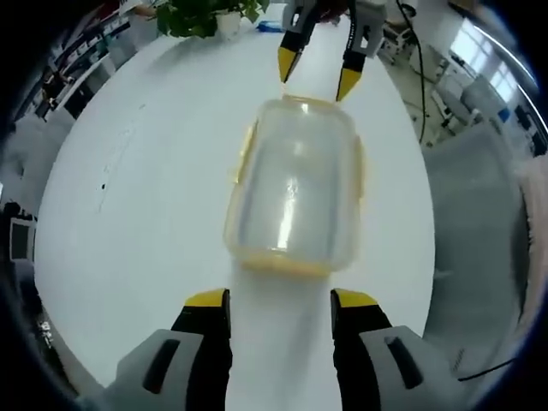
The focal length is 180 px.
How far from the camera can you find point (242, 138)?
24.7 centimetres

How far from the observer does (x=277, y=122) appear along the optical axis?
259 millimetres

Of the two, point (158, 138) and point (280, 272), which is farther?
point (158, 138)

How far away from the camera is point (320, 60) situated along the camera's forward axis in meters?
0.34

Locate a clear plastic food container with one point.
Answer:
(295, 183)

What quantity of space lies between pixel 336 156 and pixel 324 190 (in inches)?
2.32

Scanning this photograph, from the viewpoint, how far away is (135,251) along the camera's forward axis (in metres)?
0.19

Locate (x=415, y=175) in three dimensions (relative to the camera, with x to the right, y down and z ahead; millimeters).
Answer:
(230, -51, 242)

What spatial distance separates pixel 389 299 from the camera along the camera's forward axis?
18.2 cm

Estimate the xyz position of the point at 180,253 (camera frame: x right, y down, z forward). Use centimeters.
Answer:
(-12.2, 5.8, 19.4)

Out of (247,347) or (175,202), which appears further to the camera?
(175,202)

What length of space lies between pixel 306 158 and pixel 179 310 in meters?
0.26

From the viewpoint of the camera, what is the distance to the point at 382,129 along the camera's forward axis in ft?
0.88

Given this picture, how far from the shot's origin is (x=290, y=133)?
25.3 cm

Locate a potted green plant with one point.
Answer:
(205, 16)

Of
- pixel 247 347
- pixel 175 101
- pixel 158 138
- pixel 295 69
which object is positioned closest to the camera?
pixel 247 347

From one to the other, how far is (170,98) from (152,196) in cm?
23.3

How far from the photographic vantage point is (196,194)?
218 millimetres

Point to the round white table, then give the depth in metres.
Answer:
(138,197), 0.214 metres

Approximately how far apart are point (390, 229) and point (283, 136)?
0.20 meters
